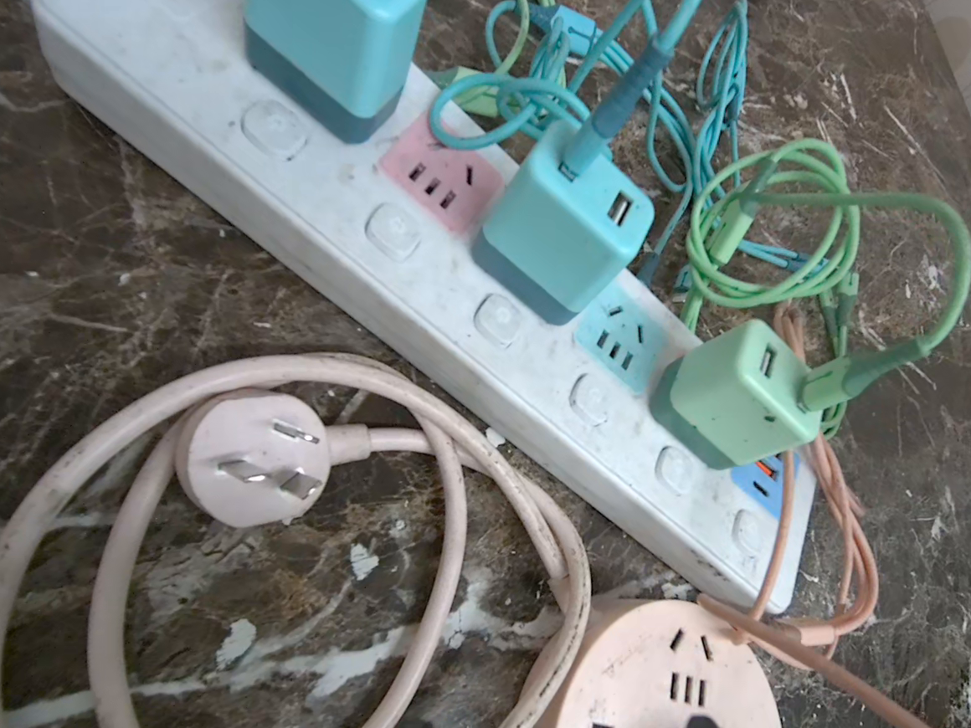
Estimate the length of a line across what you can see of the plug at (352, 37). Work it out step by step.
True size: about 4.9 cm
Endpoints: (246, 37), (417, 37)
Size in pixels = 417 - 246 = 171 px
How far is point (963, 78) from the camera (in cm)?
61.7
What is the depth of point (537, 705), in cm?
16.0
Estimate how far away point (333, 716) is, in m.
0.164
